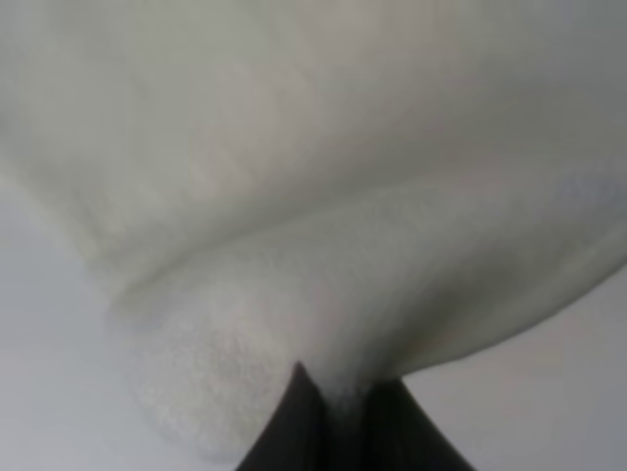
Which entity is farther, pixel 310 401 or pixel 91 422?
pixel 91 422

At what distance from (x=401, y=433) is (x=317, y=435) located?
1.3cm

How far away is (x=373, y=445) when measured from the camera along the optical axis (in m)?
0.097

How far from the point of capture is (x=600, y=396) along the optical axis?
0.238 meters

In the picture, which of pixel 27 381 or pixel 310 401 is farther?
pixel 27 381

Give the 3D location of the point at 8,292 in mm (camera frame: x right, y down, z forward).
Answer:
(-129, 22, 249)

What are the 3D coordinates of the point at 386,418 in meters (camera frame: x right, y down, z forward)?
(0.011, 0.029, 0.095)

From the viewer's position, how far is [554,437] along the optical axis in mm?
239

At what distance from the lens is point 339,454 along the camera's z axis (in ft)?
0.334

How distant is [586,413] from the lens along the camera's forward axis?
0.238 m

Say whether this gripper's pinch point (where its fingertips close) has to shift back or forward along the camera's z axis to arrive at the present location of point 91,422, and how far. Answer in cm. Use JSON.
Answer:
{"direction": "forward", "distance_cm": 12.4}

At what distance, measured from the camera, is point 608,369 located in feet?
0.783

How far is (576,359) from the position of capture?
9.42 inches

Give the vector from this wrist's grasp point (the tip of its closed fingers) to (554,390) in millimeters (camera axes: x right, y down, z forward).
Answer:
(91, 30, 116)

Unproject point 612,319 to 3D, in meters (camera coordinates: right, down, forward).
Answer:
(0.116, 0.032, 0.237)

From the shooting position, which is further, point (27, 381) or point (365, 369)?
point (27, 381)

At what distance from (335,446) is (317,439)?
0.040 feet

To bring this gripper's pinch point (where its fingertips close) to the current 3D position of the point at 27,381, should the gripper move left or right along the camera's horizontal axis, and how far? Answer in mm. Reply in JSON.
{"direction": "left", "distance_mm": 124}

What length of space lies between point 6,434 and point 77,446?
1.22 inches

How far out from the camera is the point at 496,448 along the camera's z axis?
0.790 feet

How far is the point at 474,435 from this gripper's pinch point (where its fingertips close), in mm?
140

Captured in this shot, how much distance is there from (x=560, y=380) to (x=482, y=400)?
0.032 meters

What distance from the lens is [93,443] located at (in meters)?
0.249

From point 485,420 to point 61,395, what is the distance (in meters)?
0.174
